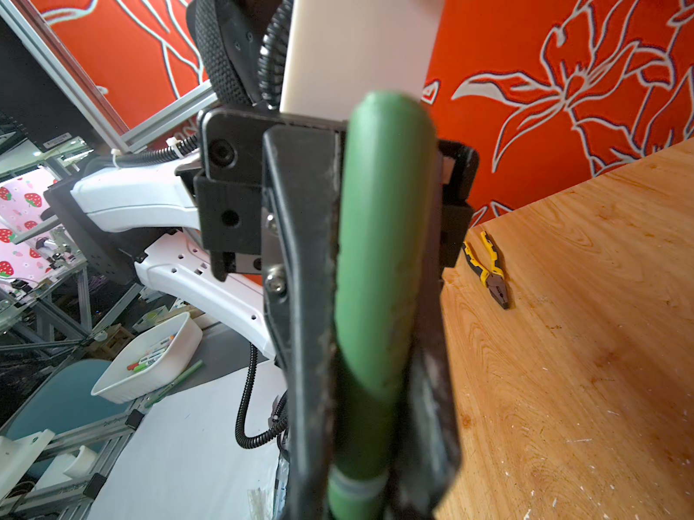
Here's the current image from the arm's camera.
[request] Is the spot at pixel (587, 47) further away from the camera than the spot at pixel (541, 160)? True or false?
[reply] False.
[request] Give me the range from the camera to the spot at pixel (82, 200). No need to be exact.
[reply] 29 cm.
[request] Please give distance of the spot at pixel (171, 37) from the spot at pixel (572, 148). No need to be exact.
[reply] 75 cm.
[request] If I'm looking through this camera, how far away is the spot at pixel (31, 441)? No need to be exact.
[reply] 67 cm.
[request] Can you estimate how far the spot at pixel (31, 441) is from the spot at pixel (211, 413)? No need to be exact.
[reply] 48 cm.
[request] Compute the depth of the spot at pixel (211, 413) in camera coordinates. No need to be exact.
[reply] 54 cm.
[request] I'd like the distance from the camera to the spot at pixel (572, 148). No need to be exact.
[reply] 56 cm.
